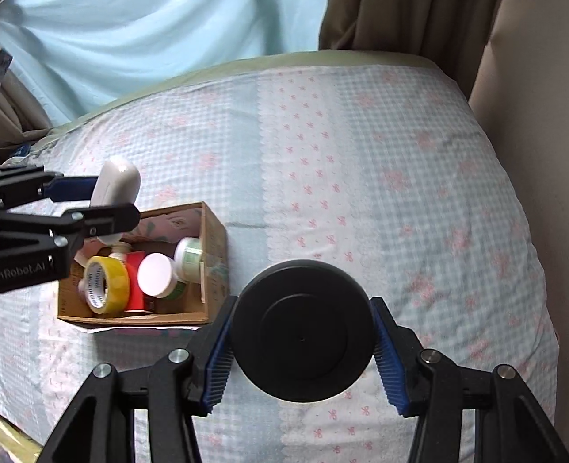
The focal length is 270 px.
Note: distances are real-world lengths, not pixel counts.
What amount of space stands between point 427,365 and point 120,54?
115.7 cm

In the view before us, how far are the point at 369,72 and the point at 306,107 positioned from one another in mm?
198

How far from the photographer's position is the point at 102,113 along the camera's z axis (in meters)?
0.653

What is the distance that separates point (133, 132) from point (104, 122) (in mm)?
168

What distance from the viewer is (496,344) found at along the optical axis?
0.312 m

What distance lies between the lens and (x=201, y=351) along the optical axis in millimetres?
77

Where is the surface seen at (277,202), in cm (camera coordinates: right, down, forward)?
(-1.2, -4.8, 46.2)

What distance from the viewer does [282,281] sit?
87 millimetres

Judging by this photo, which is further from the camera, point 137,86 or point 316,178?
point 137,86

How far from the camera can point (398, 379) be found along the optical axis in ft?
0.212

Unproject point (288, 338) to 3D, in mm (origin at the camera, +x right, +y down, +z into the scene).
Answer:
(1, 35, 83)

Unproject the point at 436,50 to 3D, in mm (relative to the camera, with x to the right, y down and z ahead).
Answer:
(456, -566, 602)

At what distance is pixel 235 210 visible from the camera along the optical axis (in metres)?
0.467

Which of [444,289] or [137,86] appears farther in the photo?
[137,86]

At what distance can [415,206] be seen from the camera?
0.426 m

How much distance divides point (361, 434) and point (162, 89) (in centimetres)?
89.8

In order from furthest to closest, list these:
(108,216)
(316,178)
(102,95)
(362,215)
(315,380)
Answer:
(102,95) > (316,178) > (362,215) > (108,216) > (315,380)

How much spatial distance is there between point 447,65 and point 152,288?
95.5 centimetres

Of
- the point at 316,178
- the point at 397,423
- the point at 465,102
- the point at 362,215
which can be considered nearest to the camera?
the point at 397,423

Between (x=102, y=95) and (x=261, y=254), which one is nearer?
(x=261, y=254)

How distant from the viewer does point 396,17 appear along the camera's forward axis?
0.516 meters

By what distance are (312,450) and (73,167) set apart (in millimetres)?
877

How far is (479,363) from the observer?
0.307 metres
